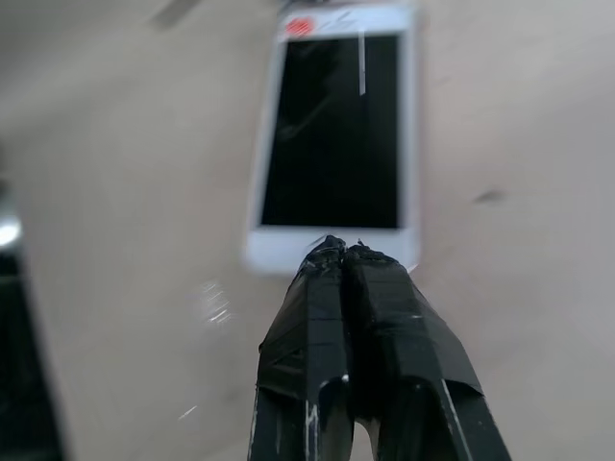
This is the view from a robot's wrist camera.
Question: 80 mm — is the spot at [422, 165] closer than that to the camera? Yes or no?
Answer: No

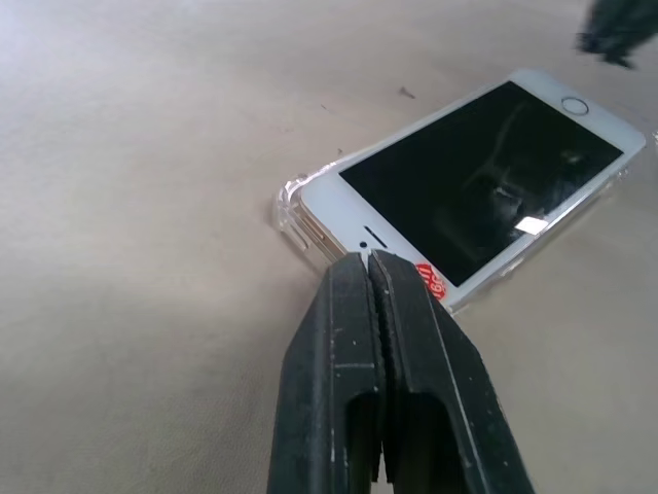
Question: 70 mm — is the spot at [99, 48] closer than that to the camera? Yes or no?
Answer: No

